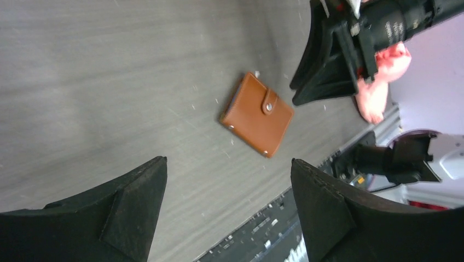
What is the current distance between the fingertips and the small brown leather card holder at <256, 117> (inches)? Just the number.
7.1
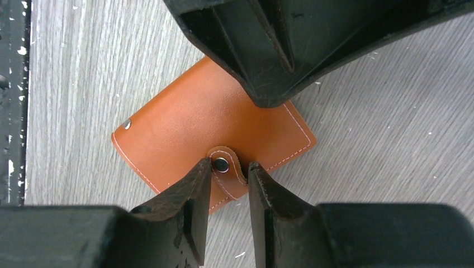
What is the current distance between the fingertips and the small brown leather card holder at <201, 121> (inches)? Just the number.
1.3
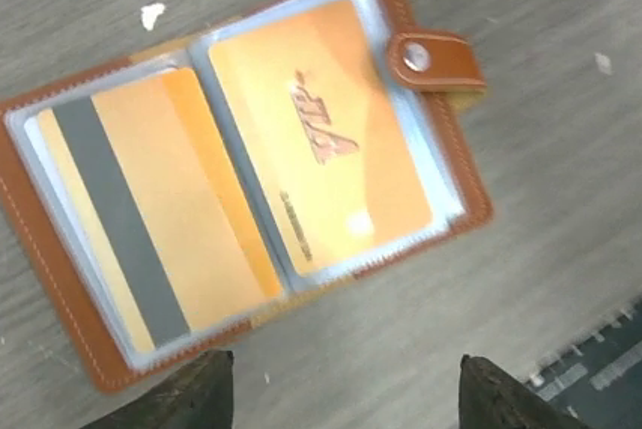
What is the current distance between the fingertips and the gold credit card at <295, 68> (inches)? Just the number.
4.9
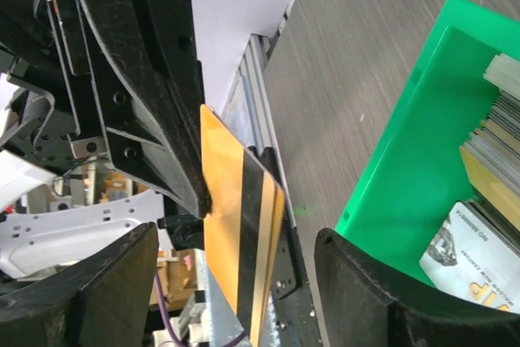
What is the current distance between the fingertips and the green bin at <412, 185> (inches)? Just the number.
4.7
